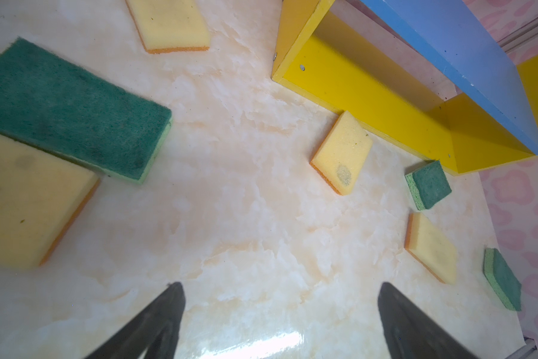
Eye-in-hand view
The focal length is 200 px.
The in-plane displacement between the gripper axis and the dark green sponge at (64, 111) amounts to 7 inches left and 2 inches up.
For alignment with the pale yellow sponge at (337, 161), the direction of travel is right.
The approach depth from the fingertips to the pale yellow sponge at (337, 161) is about 8 inches.
The z-distance from the camera to the dark green sponge at (64, 111) is 6 inches.
